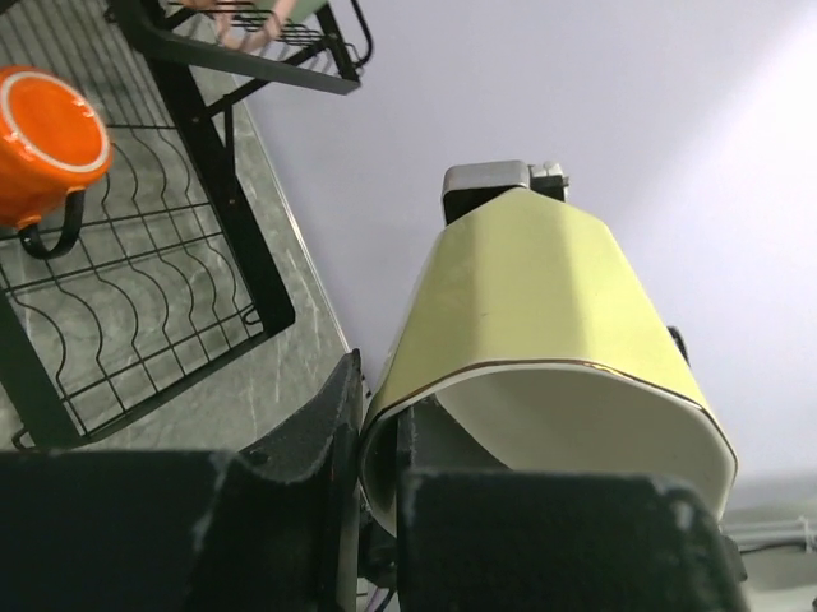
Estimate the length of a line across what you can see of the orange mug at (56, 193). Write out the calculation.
Actual size ≈ 12.7 cm
Edge pixels: (56, 77), (56, 256)
Size in the image = 256 - 77 = 179 px
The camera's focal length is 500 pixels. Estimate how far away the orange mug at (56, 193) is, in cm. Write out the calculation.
Distance from the camera = focal length × actual size / size in the image = 500 × 12.7 / 179 = 35.5 cm
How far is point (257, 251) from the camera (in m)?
0.573
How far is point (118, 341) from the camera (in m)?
0.450
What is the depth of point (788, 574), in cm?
69.2
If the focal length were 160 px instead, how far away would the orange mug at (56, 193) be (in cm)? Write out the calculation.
Distance from the camera = focal length × actual size / size in the image = 160 × 12.7 / 179 = 11.4 cm
